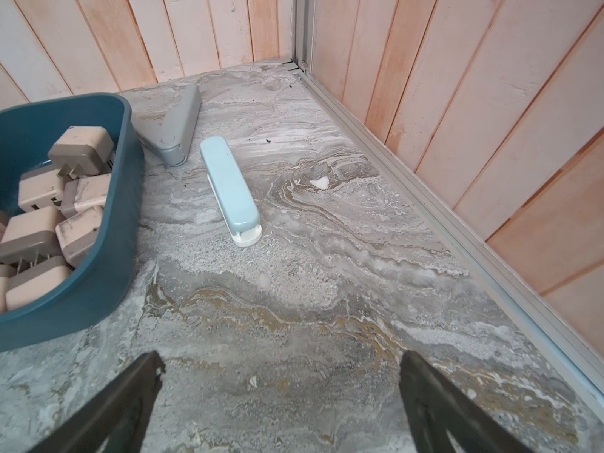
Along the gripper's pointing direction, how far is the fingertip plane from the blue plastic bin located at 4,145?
About 9 inches, forward only.
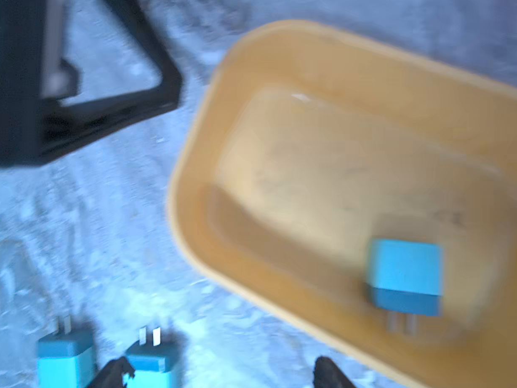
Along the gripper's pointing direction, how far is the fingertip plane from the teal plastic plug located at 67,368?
About 4 inches, forward only.
